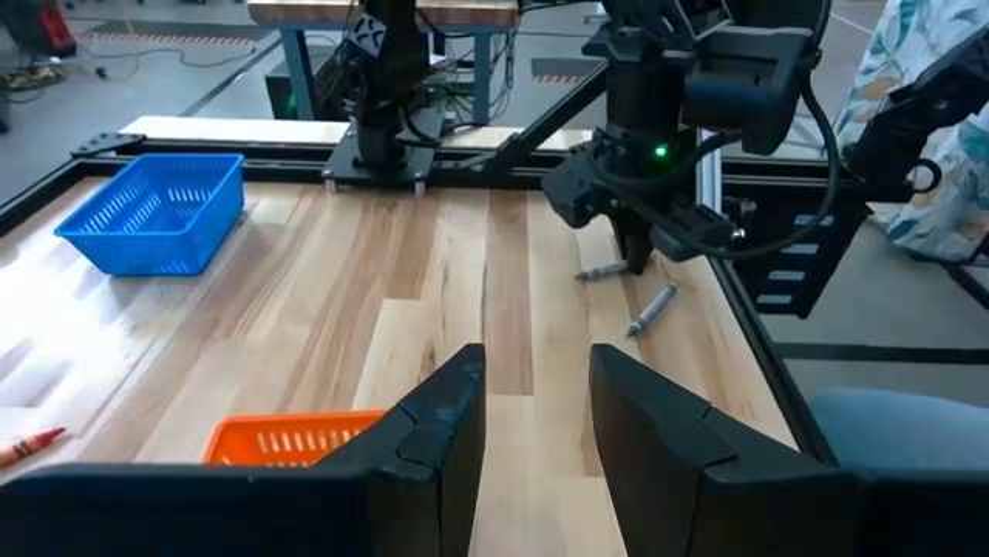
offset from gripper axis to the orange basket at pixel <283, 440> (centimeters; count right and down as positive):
[-13.7, 13.2]
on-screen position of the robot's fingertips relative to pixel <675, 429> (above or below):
above
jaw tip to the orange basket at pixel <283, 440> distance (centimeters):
24.1
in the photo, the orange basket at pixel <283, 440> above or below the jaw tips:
below
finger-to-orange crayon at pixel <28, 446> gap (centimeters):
39.4
